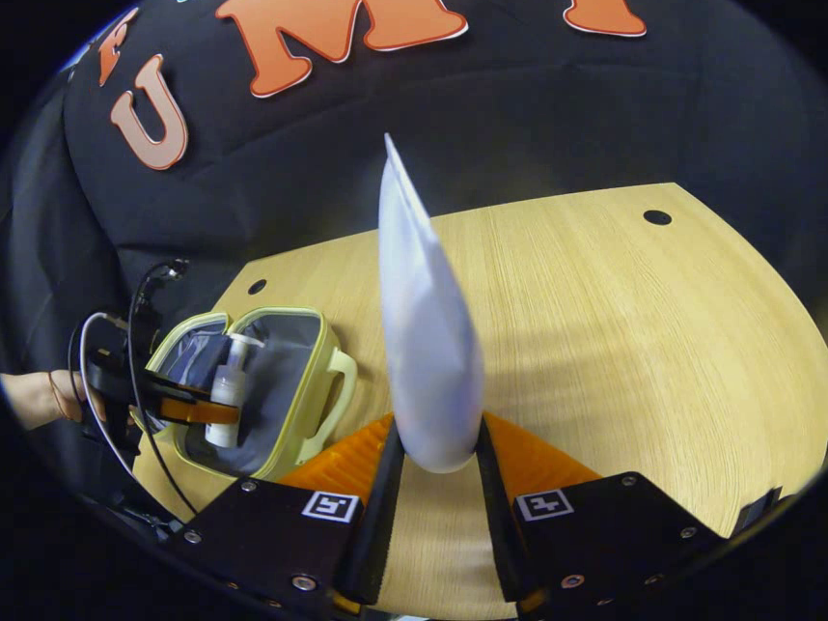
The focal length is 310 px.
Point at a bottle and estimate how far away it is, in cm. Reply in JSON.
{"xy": [227, 388], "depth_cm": 32.7}
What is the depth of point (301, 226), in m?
0.62
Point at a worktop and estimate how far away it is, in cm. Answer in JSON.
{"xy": [633, 352], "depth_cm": 29.8}
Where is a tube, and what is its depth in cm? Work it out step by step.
Location: (426, 332)
Edges: (380, 309), (464, 298)
Size in pixels = √((464 - 380)² + (309 - 298)²) = 85 px
Physical size ≈ 3.0 cm
Distance = focal length × physical size / size in pixels = 310 × 3.0 / 85 = 10.9 cm
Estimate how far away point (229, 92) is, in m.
0.35
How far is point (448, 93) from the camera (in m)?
0.40
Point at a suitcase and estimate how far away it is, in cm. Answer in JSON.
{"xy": [296, 409], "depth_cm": 28.2}
